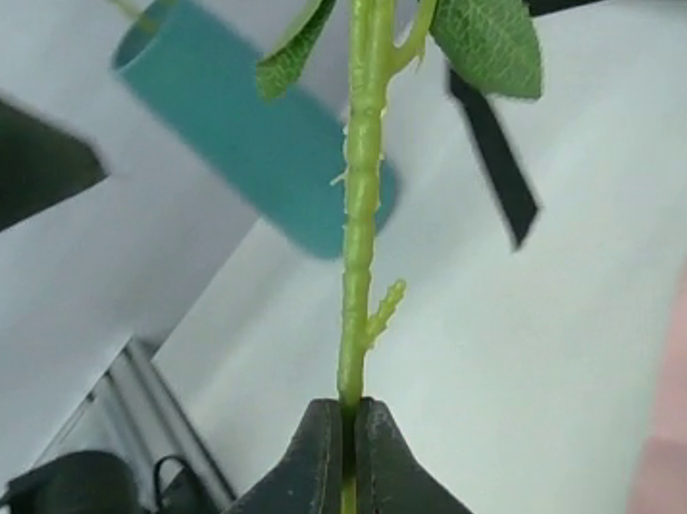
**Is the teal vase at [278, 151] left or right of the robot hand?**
left

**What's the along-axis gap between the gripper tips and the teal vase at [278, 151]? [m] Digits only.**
0.343

